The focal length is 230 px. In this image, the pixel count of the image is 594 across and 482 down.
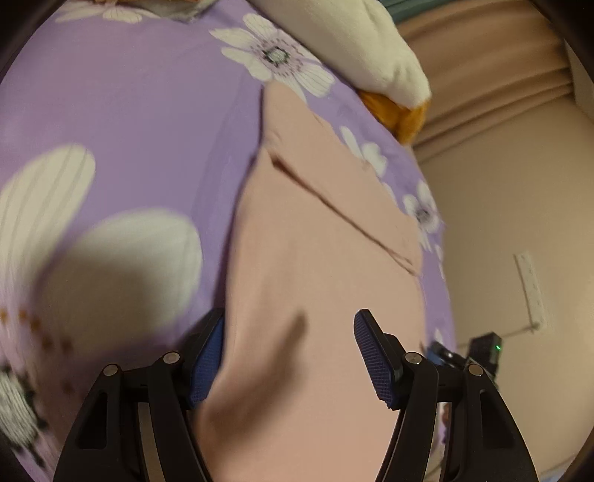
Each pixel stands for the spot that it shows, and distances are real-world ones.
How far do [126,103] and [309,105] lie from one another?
0.320 m

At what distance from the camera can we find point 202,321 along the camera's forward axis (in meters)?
0.114

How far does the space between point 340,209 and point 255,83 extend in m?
0.209

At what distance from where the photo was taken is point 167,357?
0.073 metres

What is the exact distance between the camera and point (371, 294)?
0.250m

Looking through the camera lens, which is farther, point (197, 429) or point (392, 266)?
point (392, 266)

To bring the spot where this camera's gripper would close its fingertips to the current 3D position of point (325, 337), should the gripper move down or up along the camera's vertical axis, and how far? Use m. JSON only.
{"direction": "down", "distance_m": 0.031}

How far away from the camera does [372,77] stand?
35.4cm

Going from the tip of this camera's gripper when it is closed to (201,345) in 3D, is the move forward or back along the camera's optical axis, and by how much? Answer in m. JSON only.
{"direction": "back", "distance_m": 0.045}

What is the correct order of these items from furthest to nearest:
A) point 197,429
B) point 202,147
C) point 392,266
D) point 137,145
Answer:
1. point 392,266
2. point 202,147
3. point 137,145
4. point 197,429

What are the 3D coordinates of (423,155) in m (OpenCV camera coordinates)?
(0.904, -0.705, 1.335)

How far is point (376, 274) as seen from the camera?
10.78 inches

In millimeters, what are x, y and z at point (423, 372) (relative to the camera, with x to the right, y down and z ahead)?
(45, 42, 65)

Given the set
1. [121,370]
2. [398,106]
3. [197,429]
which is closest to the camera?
[121,370]

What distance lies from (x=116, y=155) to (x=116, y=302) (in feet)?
0.293

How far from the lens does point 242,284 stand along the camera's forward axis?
13.2 centimetres

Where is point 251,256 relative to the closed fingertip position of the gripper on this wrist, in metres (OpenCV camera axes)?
(-0.029, -0.033, 0.014)

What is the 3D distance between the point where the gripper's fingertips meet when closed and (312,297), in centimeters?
4.7

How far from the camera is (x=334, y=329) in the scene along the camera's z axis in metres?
0.184

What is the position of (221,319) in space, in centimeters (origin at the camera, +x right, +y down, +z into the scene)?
(-3.9, 3.4, 11.1)

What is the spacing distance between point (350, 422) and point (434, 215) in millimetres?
722

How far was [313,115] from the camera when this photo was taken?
0.944 feet

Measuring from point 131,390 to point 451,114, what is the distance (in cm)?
171.1

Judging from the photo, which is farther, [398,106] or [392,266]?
[398,106]

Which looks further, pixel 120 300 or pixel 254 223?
pixel 254 223

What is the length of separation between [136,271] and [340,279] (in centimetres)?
17.1

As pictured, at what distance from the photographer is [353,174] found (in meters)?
0.318
